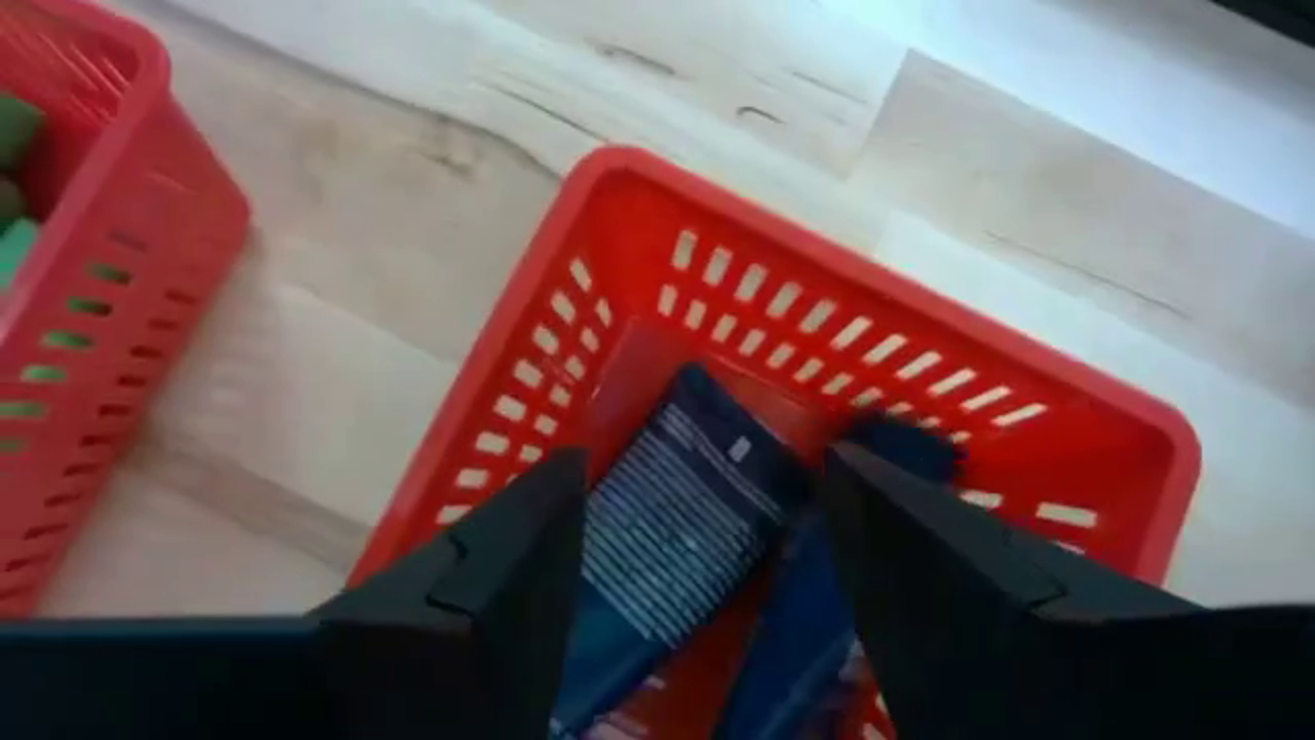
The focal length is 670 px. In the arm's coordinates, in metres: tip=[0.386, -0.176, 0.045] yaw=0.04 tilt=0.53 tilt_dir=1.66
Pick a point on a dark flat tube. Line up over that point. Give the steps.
Dark flat tube: at (679, 504)
Going straight down, the gripper lands at: (706, 482)
Gap right in the image ~ -0.006 m
Gap up in the image ~ -0.005 m
Image right, in the arm's axes = (cos(yaw), sin(yaw)) = (cos(0.04), sin(0.04)) = (0.999, 0.040)
Image up, in the arm's axes = (-sin(yaw), cos(yaw)) = (-0.040, 0.999)
Move = gap right * image right + gap up * image up = -0.006 * (0.999, 0.040) + (-0.005) * (-0.040, 0.999) = (-0.006, -0.005) m
New position = tip + move = (0.386, -0.176) + (-0.006, -0.005) = (0.380, -0.181) m
Distance to move = sqrt((-0.006)**2 + (-0.005)**2) = 0.008 m
Lined up before moving (within 0.02 m)? 0.008 < 0.02, so yes
